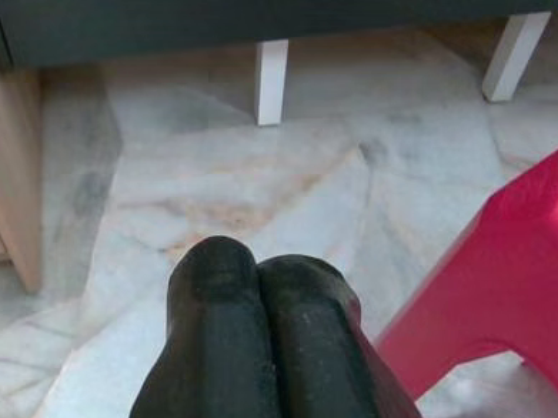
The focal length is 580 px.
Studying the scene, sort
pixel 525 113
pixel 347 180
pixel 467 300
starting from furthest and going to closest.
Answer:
pixel 525 113 > pixel 347 180 > pixel 467 300

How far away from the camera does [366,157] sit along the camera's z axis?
2.968 feet

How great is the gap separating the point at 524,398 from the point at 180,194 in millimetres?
502

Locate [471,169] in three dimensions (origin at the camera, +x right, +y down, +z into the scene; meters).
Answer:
(0.284, -0.058, 0.904)

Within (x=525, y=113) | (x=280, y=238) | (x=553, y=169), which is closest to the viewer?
(x=553, y=169)

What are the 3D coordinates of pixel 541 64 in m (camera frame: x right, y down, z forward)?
(0.456, -0.251, 1.084)

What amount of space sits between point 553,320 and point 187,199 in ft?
2.030

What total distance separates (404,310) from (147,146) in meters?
0.597

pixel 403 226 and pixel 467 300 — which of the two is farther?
pixel 403 226

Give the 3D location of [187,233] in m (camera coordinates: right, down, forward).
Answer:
(-0.125, 0.033, 0.786)

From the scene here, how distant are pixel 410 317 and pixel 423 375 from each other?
37 mm

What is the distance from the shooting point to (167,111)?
942 mm

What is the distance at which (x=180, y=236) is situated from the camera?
0.783 m

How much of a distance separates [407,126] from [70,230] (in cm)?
54.4

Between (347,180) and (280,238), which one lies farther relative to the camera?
(347,180)

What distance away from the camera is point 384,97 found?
3.272 feet

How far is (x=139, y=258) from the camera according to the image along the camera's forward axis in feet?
2.467

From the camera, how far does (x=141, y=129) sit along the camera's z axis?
910 millimetres

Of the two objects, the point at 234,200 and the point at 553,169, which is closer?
the point at 553,169

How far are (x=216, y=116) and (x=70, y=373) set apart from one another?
1.559 feet

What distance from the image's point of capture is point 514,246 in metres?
0.281

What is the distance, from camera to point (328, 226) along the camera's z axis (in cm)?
81.4

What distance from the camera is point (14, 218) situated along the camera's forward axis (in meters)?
0.626
